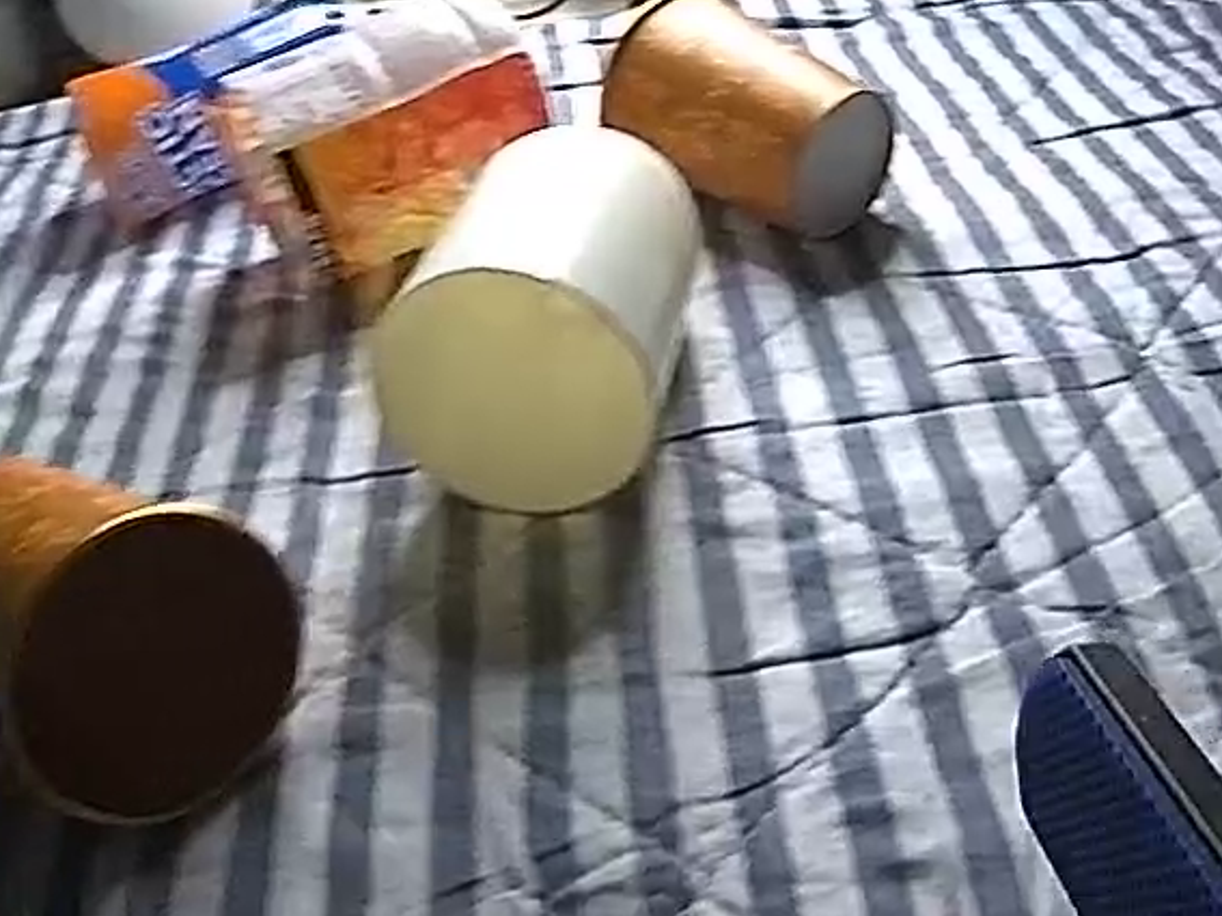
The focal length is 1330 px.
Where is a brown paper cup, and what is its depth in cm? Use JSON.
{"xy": [742, 106], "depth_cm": 43.5}
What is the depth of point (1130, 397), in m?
0.349
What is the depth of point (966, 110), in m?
0.517
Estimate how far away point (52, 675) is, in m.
0.289
